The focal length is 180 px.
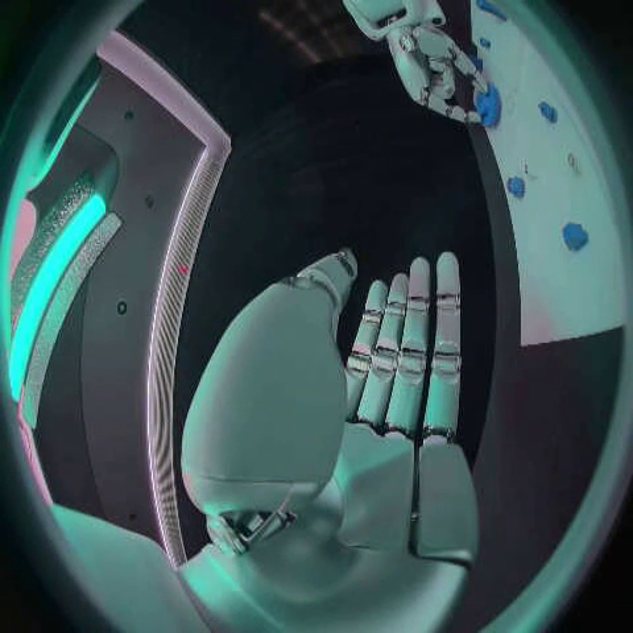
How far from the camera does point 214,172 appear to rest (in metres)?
1.248

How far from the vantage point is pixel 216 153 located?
1259 mm
